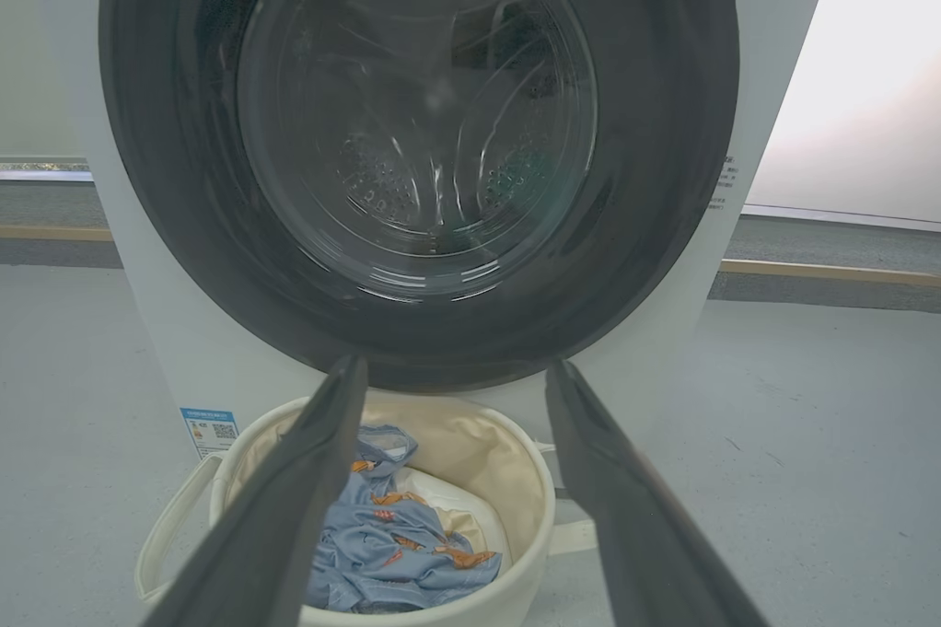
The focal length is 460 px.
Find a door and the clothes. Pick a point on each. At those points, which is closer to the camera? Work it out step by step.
Door: at (185, 229), depth ≈ 39.1 cm
Clothes: at (396, 553), depth ≈ 35.1 cm
Comparison: 35.1 < 39.1
Closer to the camera: clothes
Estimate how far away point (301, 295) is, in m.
0.435
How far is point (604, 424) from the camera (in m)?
0.082
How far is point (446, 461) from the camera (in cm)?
54.1
